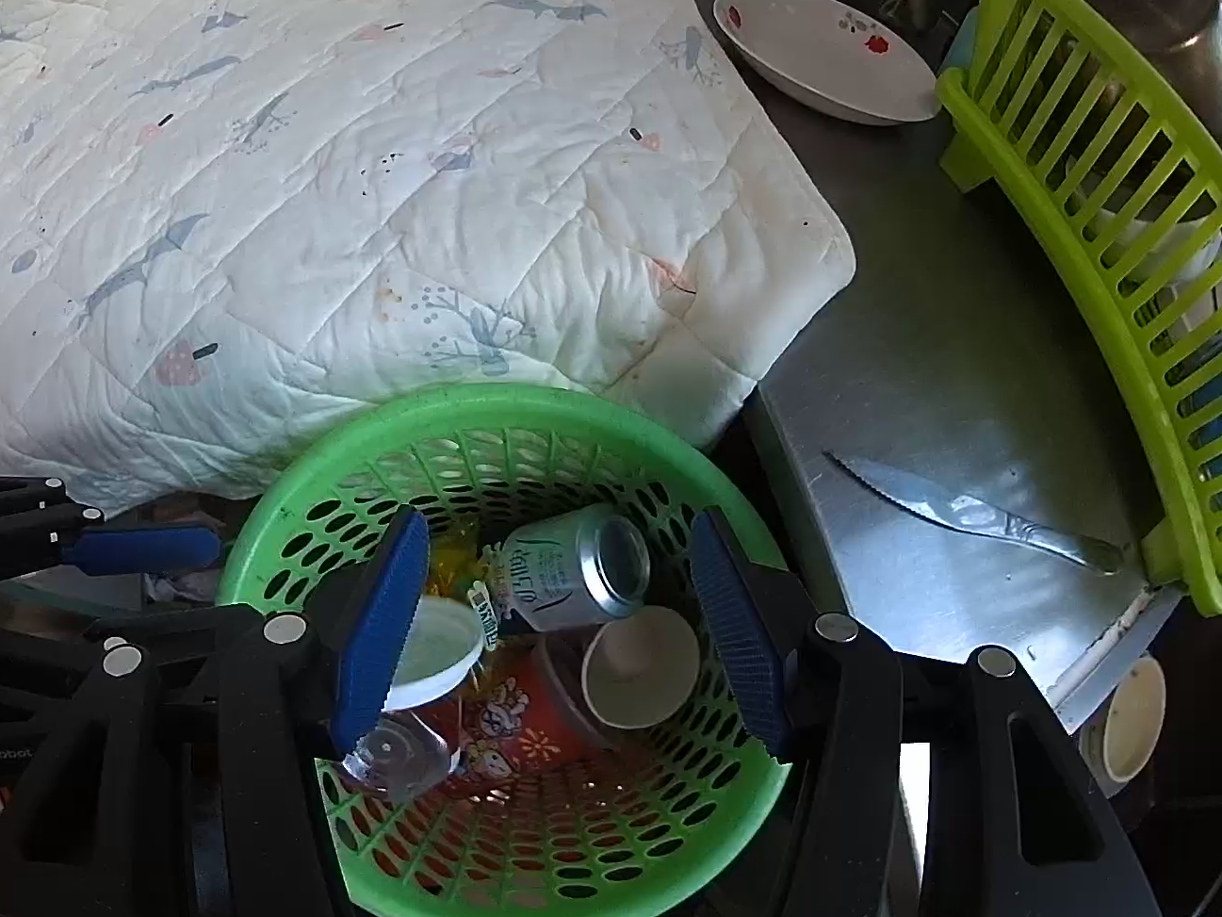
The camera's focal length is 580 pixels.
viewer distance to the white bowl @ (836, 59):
37.1 centimeters
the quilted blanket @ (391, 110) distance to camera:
31.1 centimeters
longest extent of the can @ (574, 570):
8.9 centimeters
